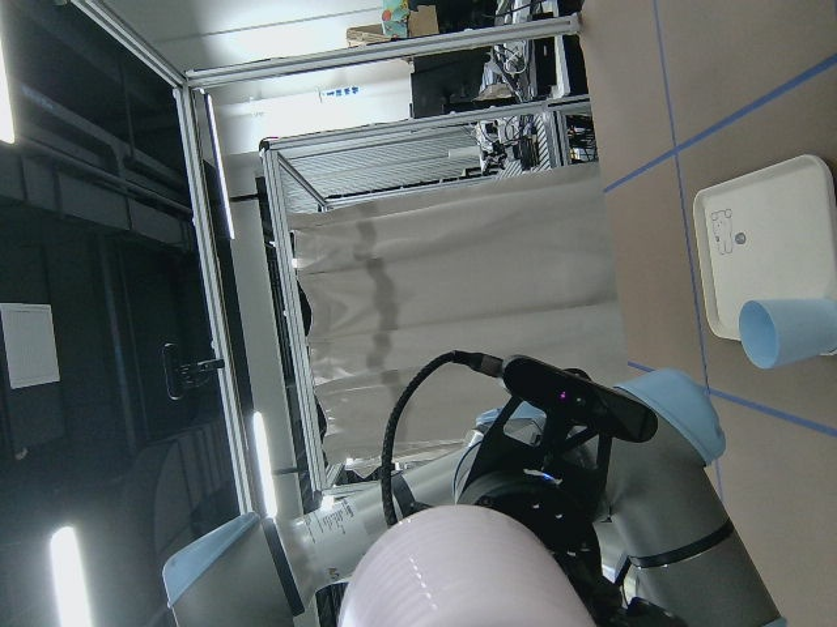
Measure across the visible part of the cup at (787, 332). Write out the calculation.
Actual span ~ 6.9 cm
Endpoints: (787, 299), (787, 363)
Span in the image = 363 - 299 = 64 px
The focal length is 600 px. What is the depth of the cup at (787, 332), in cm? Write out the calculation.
Depth = focal length * actual span / span in the image = 600 * 6.9 / 64 = 64.7 cm
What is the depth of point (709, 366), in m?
0.979
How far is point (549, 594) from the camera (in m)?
0.199
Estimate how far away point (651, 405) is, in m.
0.476
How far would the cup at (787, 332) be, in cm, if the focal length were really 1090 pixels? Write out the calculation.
Depth = focal length * actual span / span in the image = 1090 * 6.9 / 64 = 117.5 cm
